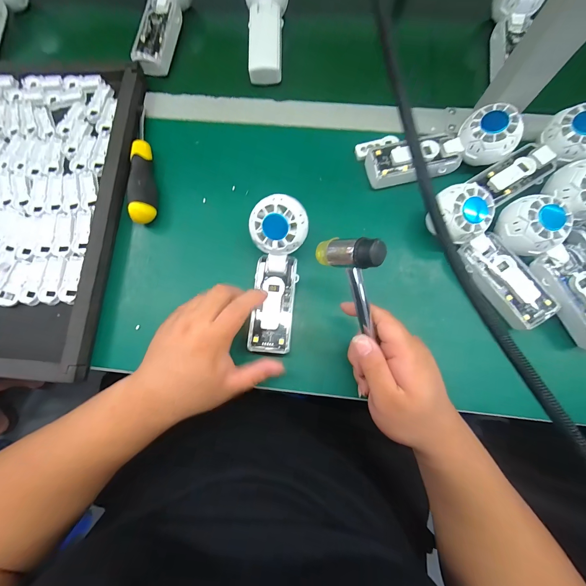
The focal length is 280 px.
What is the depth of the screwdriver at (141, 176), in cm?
36.4
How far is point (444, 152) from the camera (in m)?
0.320
